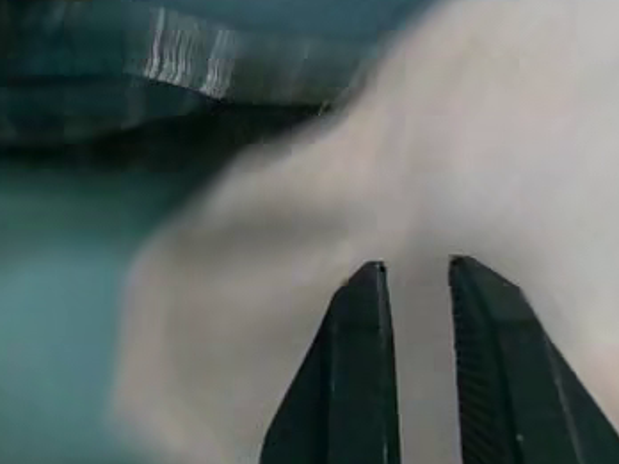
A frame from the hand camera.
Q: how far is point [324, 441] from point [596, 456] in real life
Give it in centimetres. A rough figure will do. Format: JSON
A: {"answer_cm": 3}
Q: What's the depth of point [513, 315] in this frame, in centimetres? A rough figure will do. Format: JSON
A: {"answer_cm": 9}
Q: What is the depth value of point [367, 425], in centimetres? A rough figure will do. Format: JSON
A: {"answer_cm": 7}
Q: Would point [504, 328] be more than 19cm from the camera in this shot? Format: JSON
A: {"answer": false}
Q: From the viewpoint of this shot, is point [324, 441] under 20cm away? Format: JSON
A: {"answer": true}
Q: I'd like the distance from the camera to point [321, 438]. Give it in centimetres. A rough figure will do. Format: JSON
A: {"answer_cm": 7}
